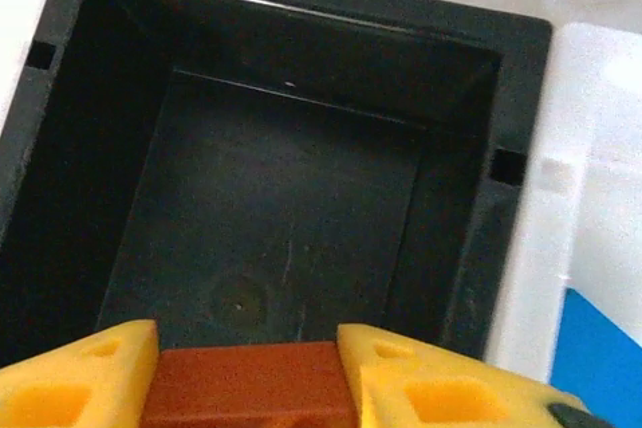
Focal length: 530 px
Operator: How far in front of the end effector tip, along its axis, is the black container at (x=247, y=154)?
[A] 0.064 m [B] 0.108 m
Robot: [B] 0.108 m
Operator: Measure the sideways offset of the orange-brown lego at (x=271, y=405) from the jaws. [m]
Robot: right: 0.003 m
